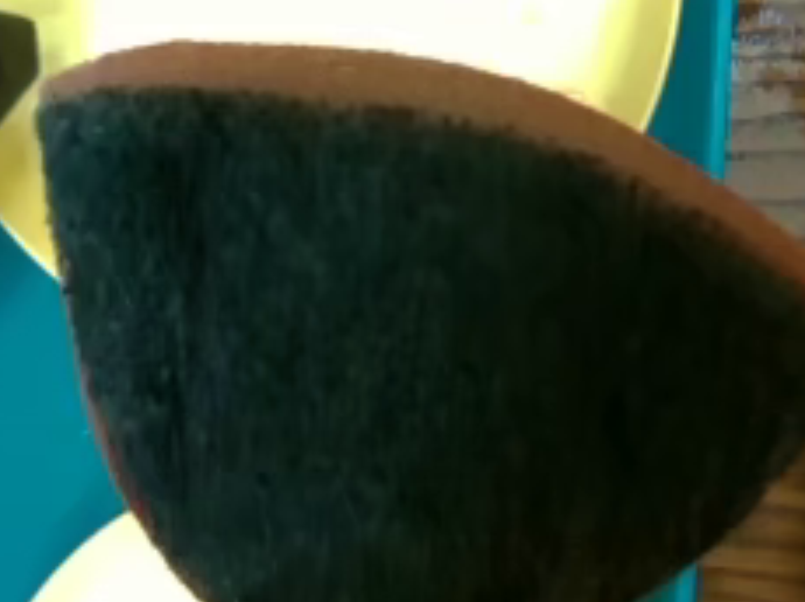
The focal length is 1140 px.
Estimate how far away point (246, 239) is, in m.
0.072
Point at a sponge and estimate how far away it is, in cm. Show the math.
Location: (467, 355)
Opposite edges: (114, 474), (799, 445)
Apparent size = sqrt((799 - 114)**2 + (474 - 445)**2) = 686 px
True size ~ 4.6 cm
Depth = focal length * true size / apparent size = 1140 * 4.6 / 686 = 7.6 cm
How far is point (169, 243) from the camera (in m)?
0.074
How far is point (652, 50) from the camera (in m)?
0.251
